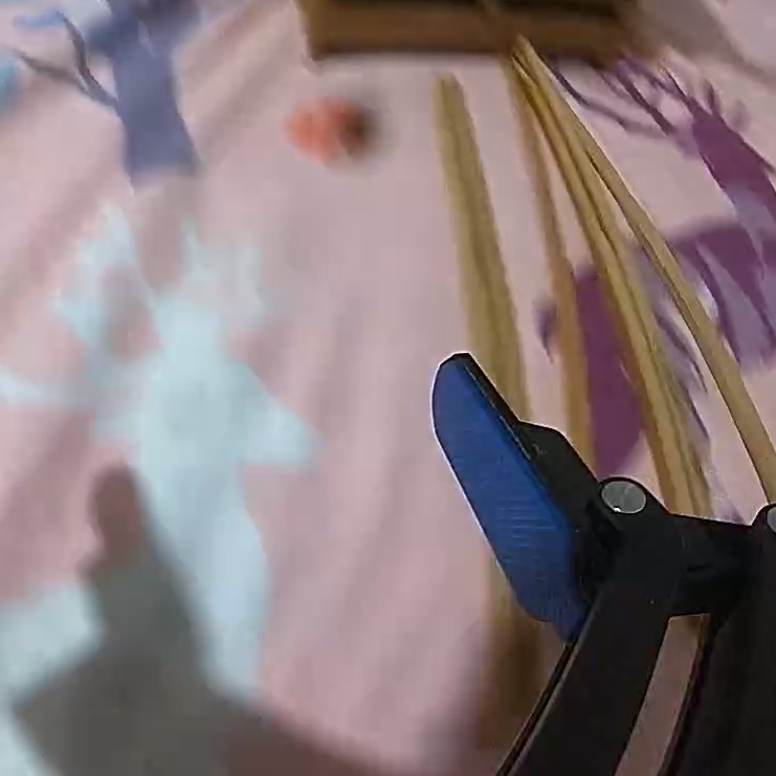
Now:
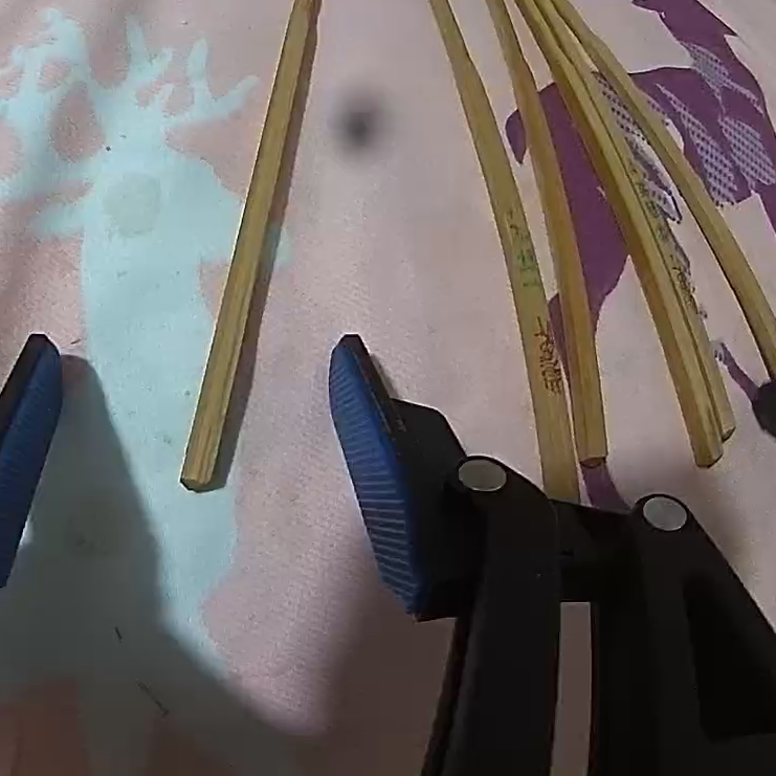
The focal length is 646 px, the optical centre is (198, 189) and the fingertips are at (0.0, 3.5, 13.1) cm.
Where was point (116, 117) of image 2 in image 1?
[170, 319]
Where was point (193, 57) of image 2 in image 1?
[243, 256]
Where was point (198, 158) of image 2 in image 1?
[243, 361]
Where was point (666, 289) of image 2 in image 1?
[677, 473]
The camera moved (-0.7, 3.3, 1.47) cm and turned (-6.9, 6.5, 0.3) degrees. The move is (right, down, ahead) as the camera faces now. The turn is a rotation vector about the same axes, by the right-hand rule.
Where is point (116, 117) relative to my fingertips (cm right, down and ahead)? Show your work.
Match in image 1: (170, 319)
Lens distortion: small
Without the rotation = (170, 319) rotated by (6.9, -6.5, -0.3) degrees = (97, 241)
Parallax in y = 241 − 117 = 124 px
Pixels from centre = 241 − 189 = 52 px
Depth = (focal length × move down − pixels from centre × move ahead) / parallax = (646 × 3.3 − 52 × 1.47) / 124 = (2131.8 − 76.44) / 124 = 2055.36 / 124 = 16.6 cm
Right of the camera = (x − centre x) × depth / focal length = (116 − 198) × 16.6 / 646 = -2.1 cm
Down from the camera = (y − centre y) × depth / focal length = (117 − 189) × 16.6 / 646 = -1.9 cm
Offset = (right, down, depth) − fingertips = (-2.1, -1.9, 16.6) − (0.0, 3.5, 13.1) = (-2.1, -5.4, 3.5) cm
Would closing now pinch that exact spot? no
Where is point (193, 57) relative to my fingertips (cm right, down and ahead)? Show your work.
Match in image 1: (243, 256)
Lens distortion: small
Without the rotation = (243, 256) rotated by (6.9, -6.5, -0.3) degrees = (170, 178)
Parallax in y = 178 − 57 = 121 px
Pixels from centre = 178 − 189 = -11 px
Depth = (focal length × move down − pixels from centre × move ahead) / parallax = (646 × 3.3 − (-11) × 1.47) / 121 = (2131.8 − (-16.17)) / 121 = 2147.97 / 121 = 17.8 cm
Right of the camera = (x − centre x) × depth / focal length = (193 − 198) × 17.8 / 646 = -0.1 cm
Down from the camera = (y − centre y) × depth / focal length = (57 − 189) × 17.8 / 646 = -3.6 cm
Offset = (right, down, depth) − fingertips = (-0.1, -3.6, 17.8) − (0.0, 3.5, 13.1) = (-0.1, -7.1, 4.7) cm
Would closing now pinch that exact spot? no
